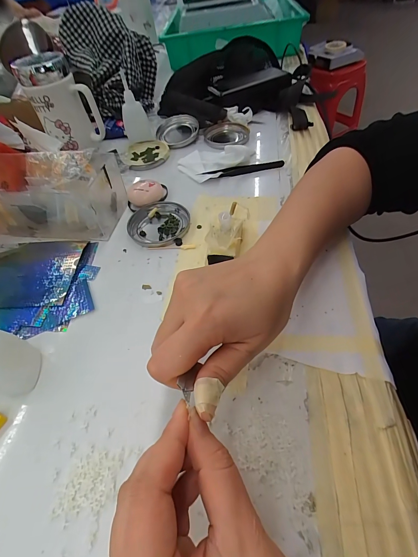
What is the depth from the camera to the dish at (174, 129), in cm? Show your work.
Opposite edges: (156, 131), (199, 131)
Real size across the view: about 7.7 cm
Size in the image = 199 - 156 = 43 px
Focal length: about 280 px
Distance from the camera = focal length * real size / size in the image = 280 * 7.7 / 43 = 50.1 cm
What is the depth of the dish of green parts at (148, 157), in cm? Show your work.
Opposite edges: (121, 159), (169, 151)
Real size across the view: about 8.3 cm
Size in the image = sqrt((169 - 121)^2 + (159 - 151)^2) = 49 px
Distance from the camera = focal length * real size / size in the image = 280 * 8.3 / 49 = 47.4 cm
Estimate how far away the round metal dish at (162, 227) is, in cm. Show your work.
Opposite edges: (127, 224), (190, 224)
Real size across the view: about 8.1 cm
Size in the image = 190 - 127 = 63 px
Distance from the camera = focal length * real size / size in the image = 280 * 8.1 / 63 = 36.0 cm
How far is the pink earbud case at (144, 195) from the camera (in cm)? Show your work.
Opposite edges: (127, 203), (167, 188)
Real size across the view: about 5.8 cm
Size in the image = sqrt((167 - 127)^2 + (203 - 188)^2) = 43 px
Distance from the camera = focal length * real size / size in the image = 280 * 5.8 / 43 = 37.8 cm
